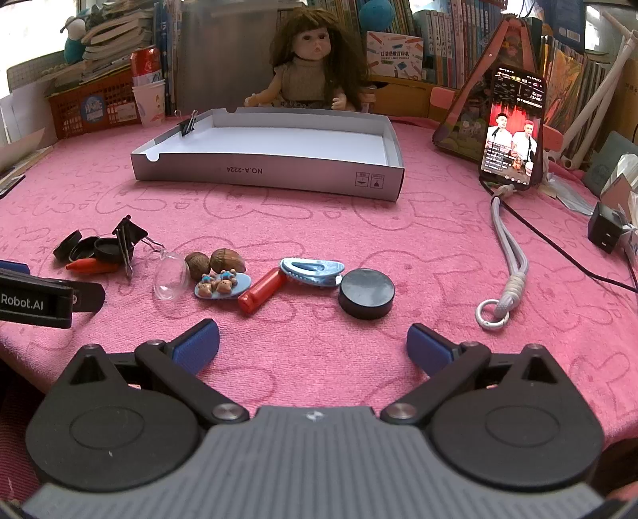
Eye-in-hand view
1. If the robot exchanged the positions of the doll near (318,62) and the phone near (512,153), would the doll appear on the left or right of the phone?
right
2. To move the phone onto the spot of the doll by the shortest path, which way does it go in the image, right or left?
left
